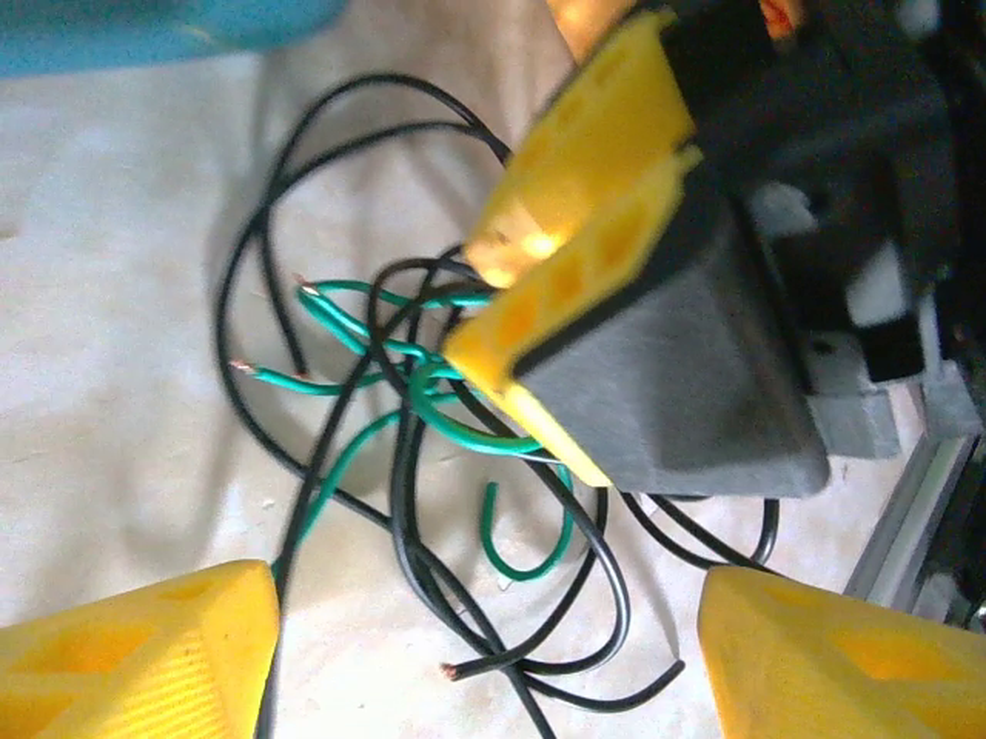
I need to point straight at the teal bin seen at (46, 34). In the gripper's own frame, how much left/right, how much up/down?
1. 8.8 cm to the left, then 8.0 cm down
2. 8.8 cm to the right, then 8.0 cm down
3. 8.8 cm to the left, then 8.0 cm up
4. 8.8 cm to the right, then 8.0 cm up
3

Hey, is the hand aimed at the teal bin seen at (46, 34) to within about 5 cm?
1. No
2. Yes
1

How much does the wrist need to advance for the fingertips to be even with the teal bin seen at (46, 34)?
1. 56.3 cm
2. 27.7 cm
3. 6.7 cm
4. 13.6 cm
3

